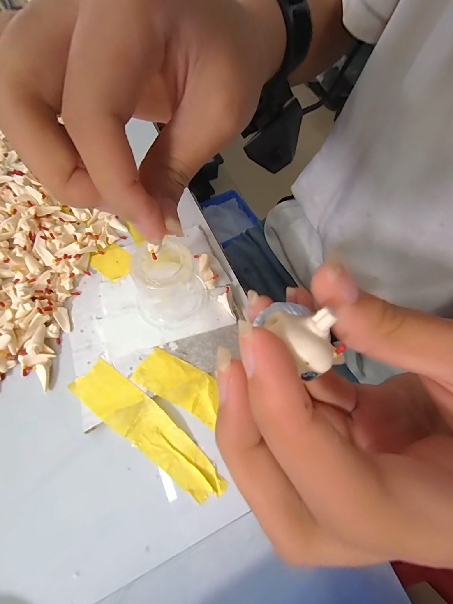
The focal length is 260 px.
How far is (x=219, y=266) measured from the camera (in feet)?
0.51

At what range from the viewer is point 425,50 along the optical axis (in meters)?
0.15

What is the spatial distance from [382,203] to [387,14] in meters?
0.12

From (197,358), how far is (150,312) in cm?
3.6

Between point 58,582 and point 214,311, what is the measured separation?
126 mm

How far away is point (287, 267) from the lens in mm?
314

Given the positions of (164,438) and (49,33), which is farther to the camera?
(164,438)

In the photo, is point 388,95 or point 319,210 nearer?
point 388,95

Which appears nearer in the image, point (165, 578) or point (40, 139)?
point (40, 139)

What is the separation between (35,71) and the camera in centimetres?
7.4

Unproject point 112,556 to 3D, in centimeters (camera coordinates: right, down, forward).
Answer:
(-4.6, 10.2, 10.3)

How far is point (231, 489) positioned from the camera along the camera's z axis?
112 millimetres

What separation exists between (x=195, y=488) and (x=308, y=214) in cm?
26.8

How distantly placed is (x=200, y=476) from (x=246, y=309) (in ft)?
0.27

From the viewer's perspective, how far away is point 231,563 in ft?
0.34

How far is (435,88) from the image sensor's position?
0.490 ft

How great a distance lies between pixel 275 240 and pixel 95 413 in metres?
0.28

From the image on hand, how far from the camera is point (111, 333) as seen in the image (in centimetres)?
13.4

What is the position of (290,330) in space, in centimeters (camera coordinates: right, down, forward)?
(1.7, 0.8, 6.7)

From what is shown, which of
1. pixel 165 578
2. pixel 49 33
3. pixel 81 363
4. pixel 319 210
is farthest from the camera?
pixel 319 210

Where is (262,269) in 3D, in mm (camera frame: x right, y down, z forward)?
(47, -43, 336)

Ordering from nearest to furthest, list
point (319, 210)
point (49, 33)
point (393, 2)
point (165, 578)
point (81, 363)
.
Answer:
point (49, 33), point (165, 578), point (81, 363), point (393, 2), point (319, 210)

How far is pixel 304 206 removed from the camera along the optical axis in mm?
280
